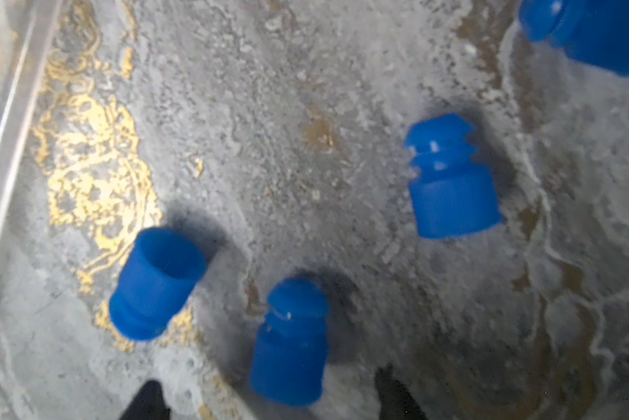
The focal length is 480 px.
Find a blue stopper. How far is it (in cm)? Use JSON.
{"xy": [287, 339], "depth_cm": 9.9}
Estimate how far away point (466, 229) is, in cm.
8.6
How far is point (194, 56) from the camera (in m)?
0.10
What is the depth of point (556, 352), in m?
0.10
